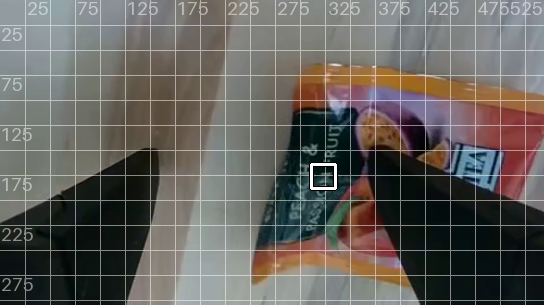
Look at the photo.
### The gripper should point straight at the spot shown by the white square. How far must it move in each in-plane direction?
16 millimeters right, 1 millimeter down

